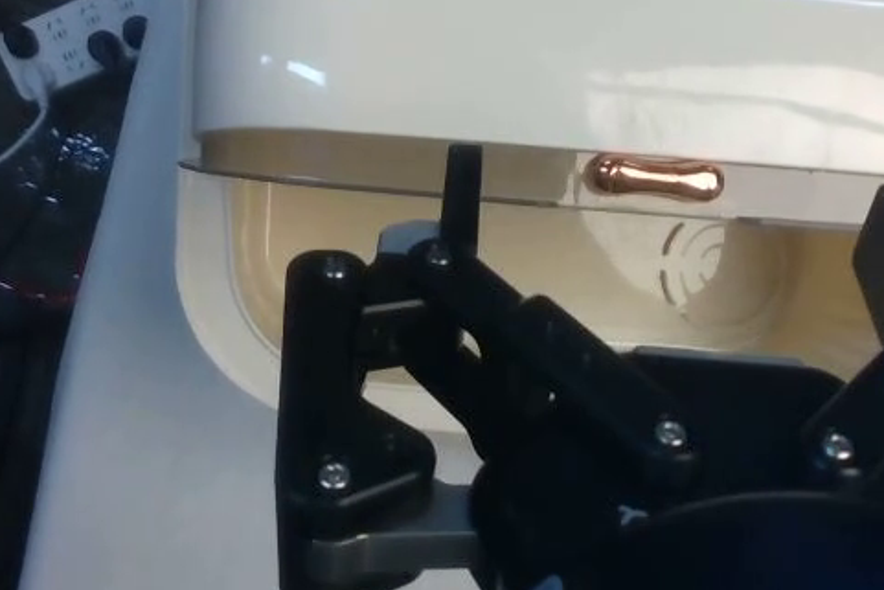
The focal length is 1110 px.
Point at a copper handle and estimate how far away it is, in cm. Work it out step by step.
Pixel: (649, 179)
Opposite edges: (583, 173), (724, 182)
Apparent size = sqrt((724 - 583)**2 + (182 - 173)**2) = 141 px
True size ~ 4.7 cm
Depth = focal length * true size / apparent size = 1110 * 4.7 / 141 = 37.0 cm
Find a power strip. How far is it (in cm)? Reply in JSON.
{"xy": [72, 24], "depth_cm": 131.5}
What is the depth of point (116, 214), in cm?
61.0
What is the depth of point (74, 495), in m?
0.631
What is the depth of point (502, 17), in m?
0.358
